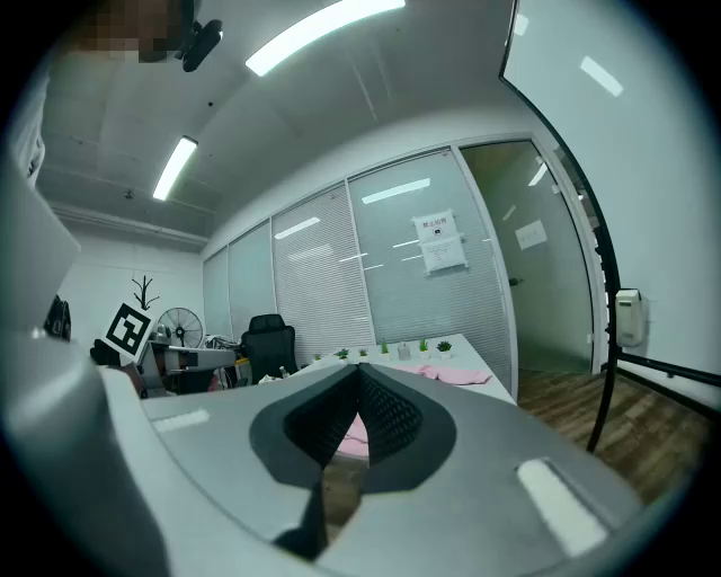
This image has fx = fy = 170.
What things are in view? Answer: A gripper, a white table with small green plants and pink cloth, a black office chair, a fan, a black-and-white marker, glass partitions, a door, a whiteboard and ceiling lights.
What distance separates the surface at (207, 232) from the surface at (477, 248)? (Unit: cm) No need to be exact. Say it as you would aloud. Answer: four hundred twenty-four centimetres
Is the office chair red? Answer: No, it's black.
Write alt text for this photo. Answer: Fisheye view from a gripper facing a white table in an office with glass partitions.
